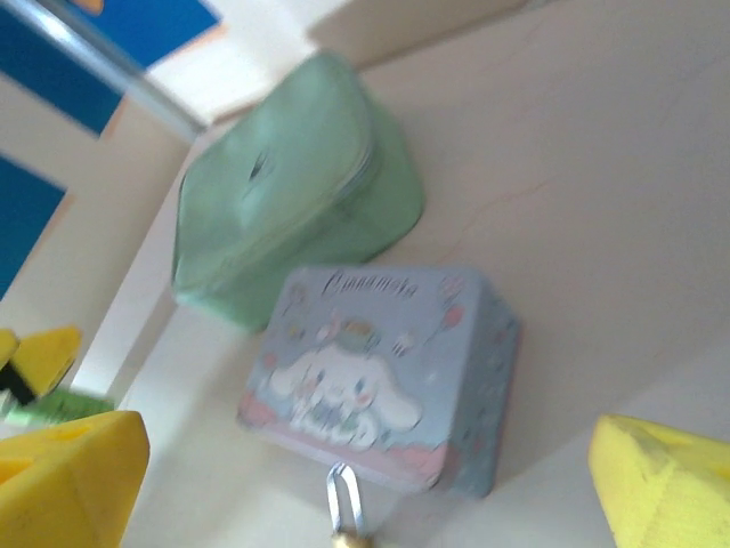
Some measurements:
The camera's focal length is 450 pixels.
which of pixel (367,219) and pixel (449,316) does the camera see from farther away
Pixel (367,219)

Say which is more distant from the camera: pixel (561,287) or pixel (505,517).
Pixel (561,287)

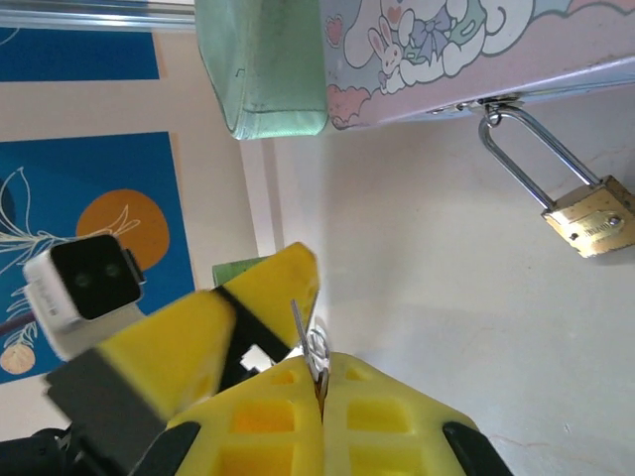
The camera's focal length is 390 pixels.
which of pixel (17,104) and pixel (386,39) does the camera see from farther away
Pixel (17,104)

Say which is more distant from the camera: pixel (311,372) or pixel (162,326).
Pixel (162,326)

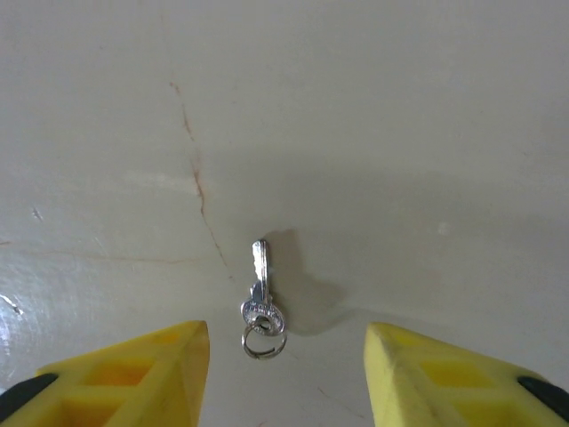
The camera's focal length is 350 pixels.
which of pixel (499,37) and pixel (349,306) does the camera see from farther away
Pixel (349,306)

Say which is more distant from the camera: pixel (170,245) or pixel (295,382).
Pixel (295,382)

